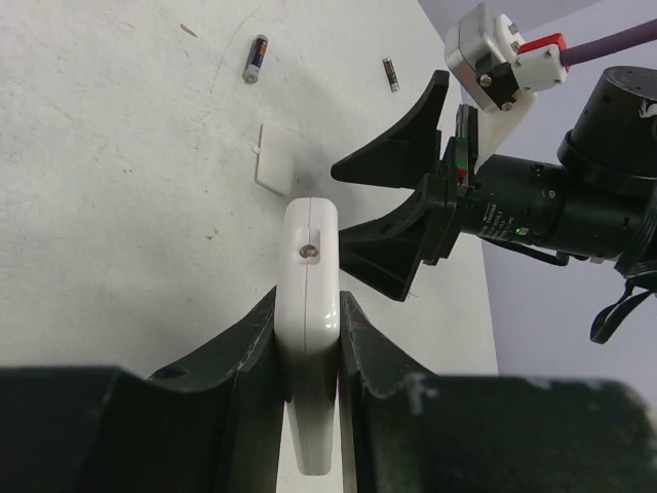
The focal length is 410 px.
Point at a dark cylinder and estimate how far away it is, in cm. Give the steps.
Location: (610, 148)
Endpoints: (607, 69), (607, 190)
Size in the image = 190 - 69 = 121 px
Real size ≈ 6.6 cm
Depth = focal length × real size / size in the image = 410 × 6.6 / 121 = 22.4 cm
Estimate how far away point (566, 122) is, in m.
0.782
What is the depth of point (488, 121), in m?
0.220
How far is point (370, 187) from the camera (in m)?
0.435
